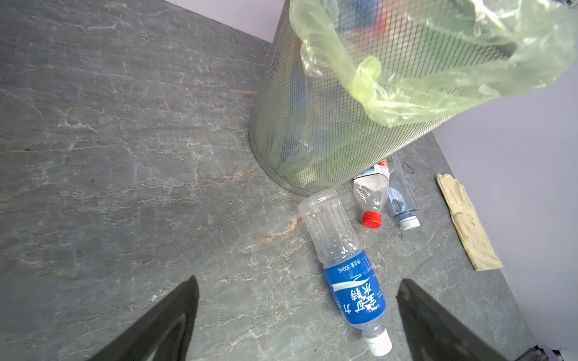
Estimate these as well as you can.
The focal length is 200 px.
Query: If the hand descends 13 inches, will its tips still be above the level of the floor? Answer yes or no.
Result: No.
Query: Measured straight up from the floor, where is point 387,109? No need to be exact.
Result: 8 inches.
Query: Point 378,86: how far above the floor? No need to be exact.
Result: 9 inches.
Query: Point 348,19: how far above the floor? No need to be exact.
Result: 9 inches.
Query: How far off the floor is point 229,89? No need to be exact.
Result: 0 inches.
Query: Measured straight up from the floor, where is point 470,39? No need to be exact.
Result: 11 inches.
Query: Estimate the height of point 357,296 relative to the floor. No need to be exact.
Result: 2 inches.
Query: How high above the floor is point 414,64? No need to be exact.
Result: 10 inches.
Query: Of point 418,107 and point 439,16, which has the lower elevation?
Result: Point 418,107.
